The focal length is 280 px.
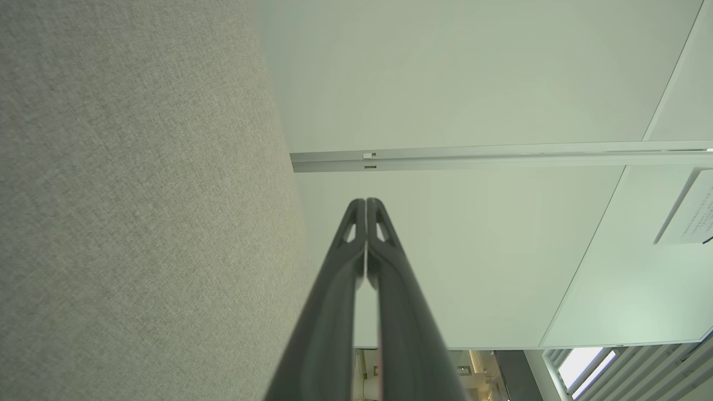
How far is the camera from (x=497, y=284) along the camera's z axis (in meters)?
0.831

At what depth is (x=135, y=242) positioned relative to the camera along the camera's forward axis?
0.514 feet

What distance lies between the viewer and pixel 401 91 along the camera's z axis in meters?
0.587

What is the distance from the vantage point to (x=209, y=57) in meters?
0.227

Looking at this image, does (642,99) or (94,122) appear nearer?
(94,122)

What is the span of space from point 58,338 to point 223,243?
0.427 ft

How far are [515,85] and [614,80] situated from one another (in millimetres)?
195

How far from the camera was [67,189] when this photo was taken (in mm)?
120

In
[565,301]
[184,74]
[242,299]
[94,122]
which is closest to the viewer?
[94,122]

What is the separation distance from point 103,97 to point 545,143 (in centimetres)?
74.2

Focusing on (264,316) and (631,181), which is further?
(631,181)

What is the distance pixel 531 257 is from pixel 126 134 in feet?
2.972

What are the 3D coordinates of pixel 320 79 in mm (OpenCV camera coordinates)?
(-80, -272, 609)

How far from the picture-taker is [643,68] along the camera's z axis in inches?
19.78

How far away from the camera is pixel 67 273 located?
0.395 ft

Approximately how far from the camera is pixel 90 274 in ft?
0.430

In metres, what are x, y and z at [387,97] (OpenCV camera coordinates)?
(0.068, -0.227, 0.595)

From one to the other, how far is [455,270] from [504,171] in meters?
0.329

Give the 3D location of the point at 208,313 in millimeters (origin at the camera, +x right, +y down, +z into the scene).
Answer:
(-120, 92, 222)

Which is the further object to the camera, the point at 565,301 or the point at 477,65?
the point at 565,301

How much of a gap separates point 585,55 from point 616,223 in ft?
1.509

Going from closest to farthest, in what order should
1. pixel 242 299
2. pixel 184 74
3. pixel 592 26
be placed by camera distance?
1. pixel 184 74
2. pixel 242 299
3. pixel 592 26

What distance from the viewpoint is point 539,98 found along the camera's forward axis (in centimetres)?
56.2
